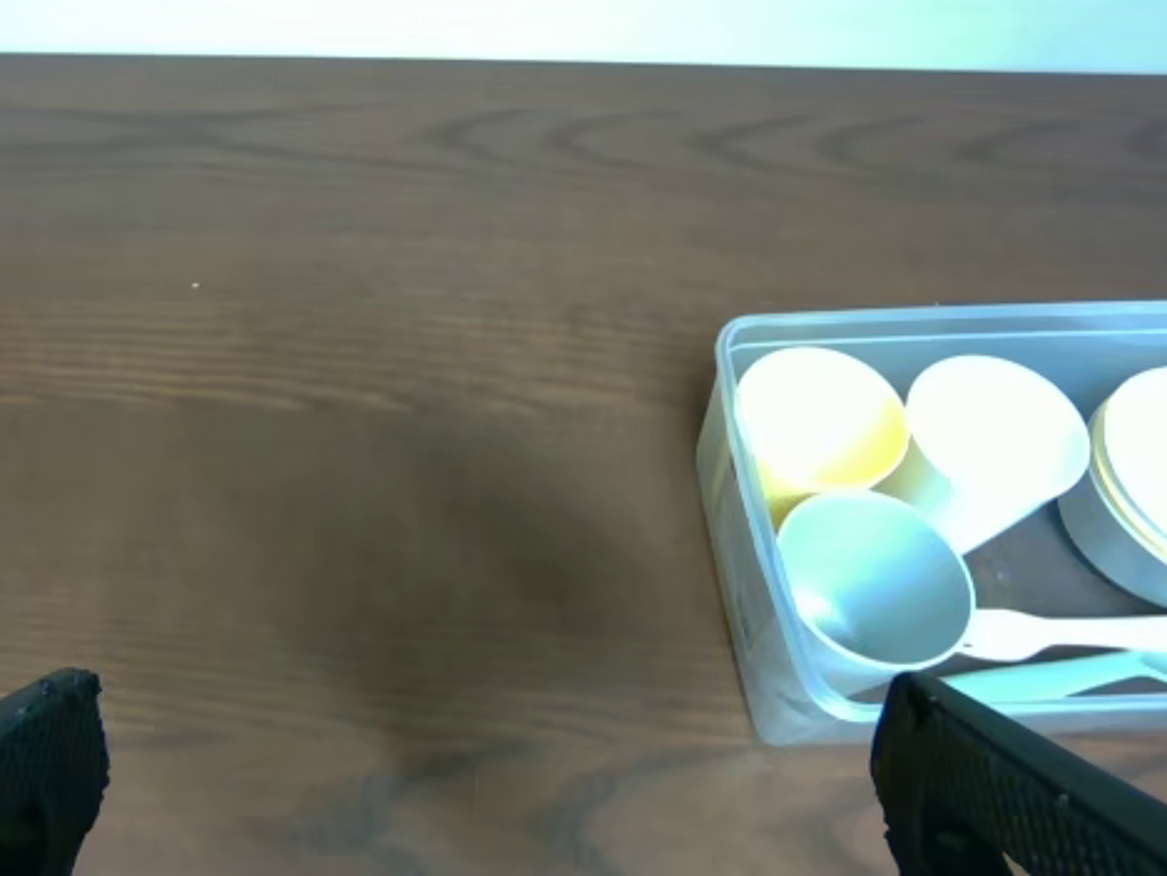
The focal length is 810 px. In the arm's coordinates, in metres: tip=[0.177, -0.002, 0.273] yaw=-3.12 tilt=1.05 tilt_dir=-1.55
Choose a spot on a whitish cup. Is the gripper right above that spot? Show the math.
Whitish cup: at (1001, 449)
Where the gripper would land: below the picture
Error right in the picture ≈ 0.230 m
Error up in the picture ≈ 0.166 m
Picture right, in the arm's axes = (cos(yaw), sin(yaw)) = (cos(-3.12), sin(-3.12)) = (-1.000, -0.022)
Picture up, in the arm's axes = (-sin(yaw), cos(yaw)) = (0.022, -1.000)
Move = error right × picture right + error up × picture up = 0.230 × (-1.000, -0.022) + 0.166 × (0.022, -1.000) = (-0.226, -0.171) m
Target = tip + move = (0.177, -0.002) + (-0.226, -0.171) = (-0.049, -0.173) m
Length of the move = √((-0.226)² + (-0.171)²) = 0.283 m
Lined up (within 0.02 m)? 0.283 ≥ 0.02, so no
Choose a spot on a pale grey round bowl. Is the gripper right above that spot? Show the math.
Pale grey round bowl: at (1138, 573)
Where the gripper would land: below the picture
Error right in the picture ≈ 0.321 m
Error up in the picture ≈ 0.136 m
Picture right, in the arm's axes = (cos(yaw), sin(yaw)) = (cos(-3.12), sin(-3.12)) = (-1.000, -0.022)
Picture up, in the arm's axes = (-sin(yaw), cos(yaw)) = (0.022, -1.000)
Move = error right × picture right + error up × picture up = 0.321 × (-1.000, -0.022) + 0.136 × (0.022, -1.000) = (-0.318, -0.143) m
Target = tip + move = (0.177, -0.002) + (-0.318, -0.143) = (-0.141, -0.145) m
Length of the move = √((-0.318)² + (-0.143)²) = 0.349 m
Lined up (within 0.02 m)? 0.349 ≥ 0.02, so no
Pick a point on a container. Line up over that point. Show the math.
Container: at (1088, 342)
Where the gripper would land: below the picture
Error right in the picture ≈ 0.304 m
Error up in the picture ≈ 0.236 m
Picture right, in the arm's axes = (cos(yaw), sin(yaw)) = (cos(-3.12), sin(-3.12)) = (-1.000, -0.022)
Picture up, in the arm's axes = (-sin(yaw), cos(yaw)) = (0.022, -1.000)
Move = error right × picture right + error up × picture up = 0.304 × (-1.000, -0.022) + 0.236 × (0.022, -1.000) = (-0.299, -0.243) m
Target = tip + move = (0.177, -0.002) + (-0.299, -0.243) = (-0.122, -0.245) m
Length of the move = √((-0.299)² + (-0.243)²) = 0.385 m
Already lined up (within 0.02 m)? 0.385 ≥ 0.02, so no
